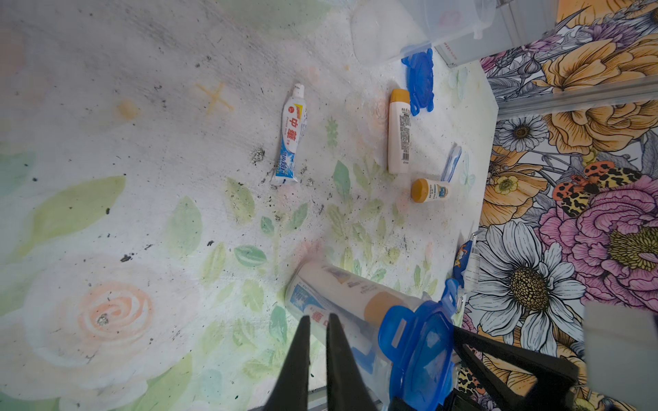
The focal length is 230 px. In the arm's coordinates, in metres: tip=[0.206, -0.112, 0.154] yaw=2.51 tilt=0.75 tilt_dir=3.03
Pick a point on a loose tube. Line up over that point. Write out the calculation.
Loose tube: at (292, 136)
Spot straight below the gripper: (218, 242)
Offset right in the picture ≈ 0.072 m
Offset up in the picture ≈ 0.093 m
Picture right, in the arm's axes = (cos(yaw), sin(yaw)) = (cos(2.51), sin(2.51)) = (-0.807, 0.590)
Picture up, in the arm's axes = (-sin(yaw), cos(yaw)) = (-0.590, -0.807)
Move = offset right × picture right + offset up × picture up = 0.072 × (-0.807, 0.590) + 0.093 × (-0.590, -0.807) = (-0.113, -0.033) m
Target = tip + move = (0.206, -0.112) + (-0.113, -0.033) = (0.093, -0.145) m
Distance to move = √((-0.113)² + (-0.033)²) = 0.118 m
Lined up already (within 0.02 m)? 0.118 ≥ 0.02, so no
